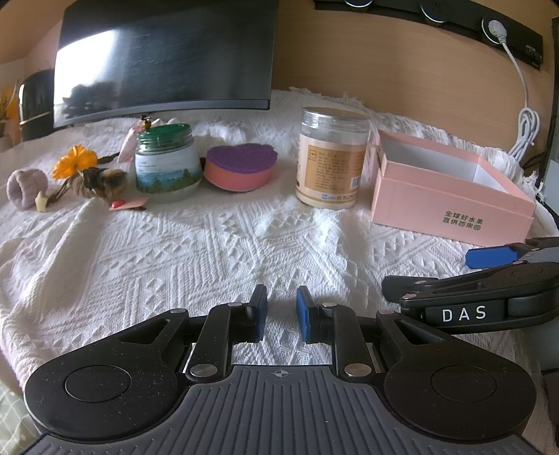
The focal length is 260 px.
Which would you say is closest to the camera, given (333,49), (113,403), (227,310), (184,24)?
(113,403)

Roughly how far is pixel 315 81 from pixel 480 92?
13.94 inches

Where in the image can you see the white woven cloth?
(175, 251)

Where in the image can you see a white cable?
(524, 115)

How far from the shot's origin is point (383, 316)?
3.54 inches

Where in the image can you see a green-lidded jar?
(167, 164)

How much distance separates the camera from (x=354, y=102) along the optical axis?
0.475m

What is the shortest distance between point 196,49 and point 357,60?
1.018 ft

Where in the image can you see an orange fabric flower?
(74, 161)

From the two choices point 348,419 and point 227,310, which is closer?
point 348,419

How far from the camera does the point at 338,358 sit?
2.55 inches

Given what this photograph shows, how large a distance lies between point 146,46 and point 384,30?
0.481 meters

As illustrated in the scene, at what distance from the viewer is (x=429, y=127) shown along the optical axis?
17.56 inches

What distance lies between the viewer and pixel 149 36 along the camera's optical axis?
0.374 meters

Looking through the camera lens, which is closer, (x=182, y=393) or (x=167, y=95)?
(x=182, y=393)

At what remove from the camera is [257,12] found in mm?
317

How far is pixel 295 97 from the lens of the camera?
1.562 ft

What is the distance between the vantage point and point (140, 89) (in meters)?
0.441

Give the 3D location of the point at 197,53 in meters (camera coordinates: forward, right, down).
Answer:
(0.378, -0.157, -0.322)

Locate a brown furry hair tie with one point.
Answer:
(101, 181)

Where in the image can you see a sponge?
(239, 168)

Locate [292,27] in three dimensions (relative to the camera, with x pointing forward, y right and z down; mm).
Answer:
(421, 19, -419)

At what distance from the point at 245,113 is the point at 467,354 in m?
0.461
